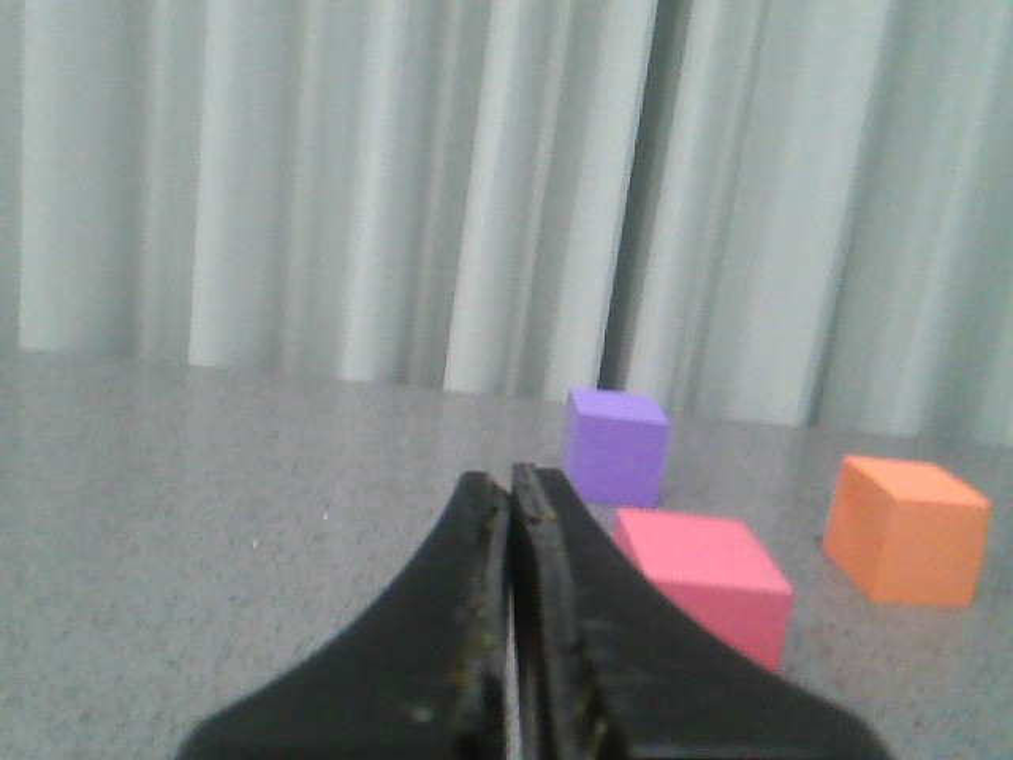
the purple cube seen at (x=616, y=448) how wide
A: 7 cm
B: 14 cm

A

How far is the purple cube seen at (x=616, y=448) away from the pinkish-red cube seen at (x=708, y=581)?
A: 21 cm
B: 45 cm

A

